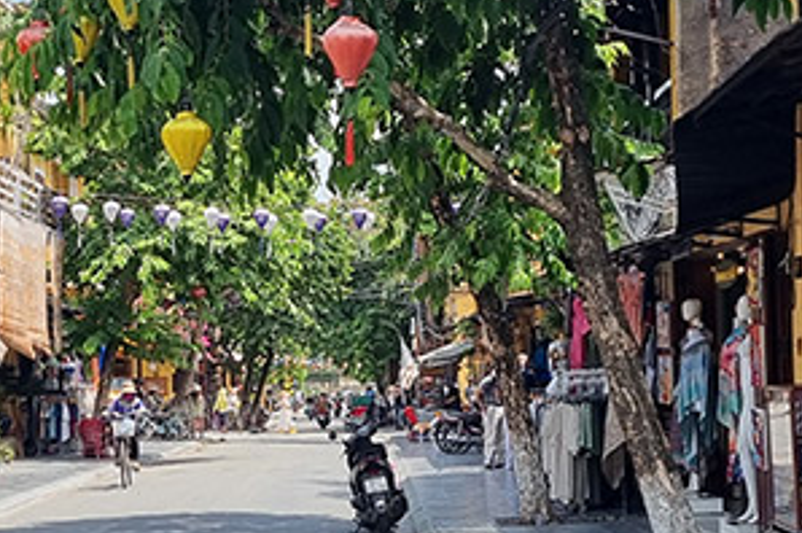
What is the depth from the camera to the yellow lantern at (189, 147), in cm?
847.7
